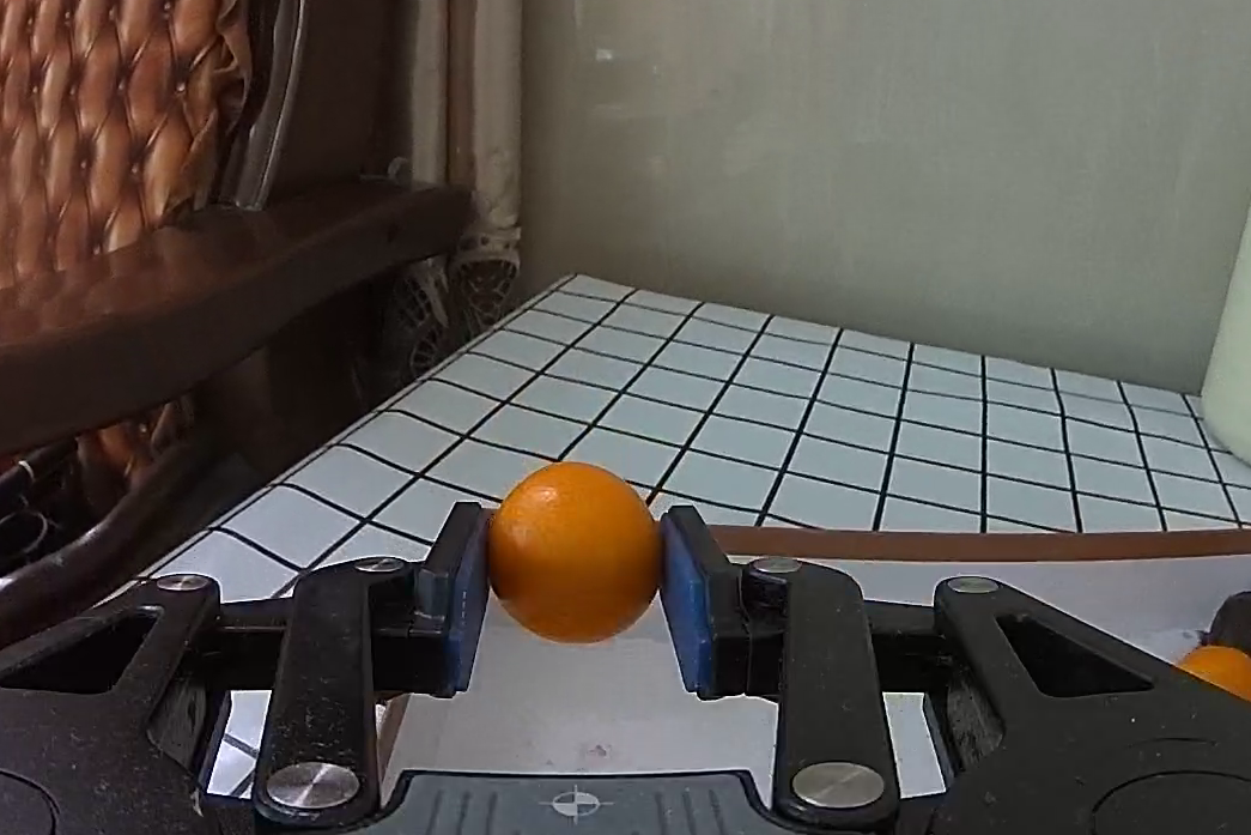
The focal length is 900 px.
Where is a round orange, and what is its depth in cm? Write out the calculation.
Location: (575, 551)
Opposite edges: (574, 463), (574, 643)
Size in the image = 643 - 463 = 180 px
True size ~ 3.0 cm
Depth = focal length * true size / size in the image = 900 * 3.0 / 180 = 15.0 cm
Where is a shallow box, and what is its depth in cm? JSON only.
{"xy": [997, 551], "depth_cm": 26.5}
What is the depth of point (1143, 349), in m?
0.513
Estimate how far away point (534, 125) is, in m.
0.653
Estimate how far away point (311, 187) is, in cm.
53.4
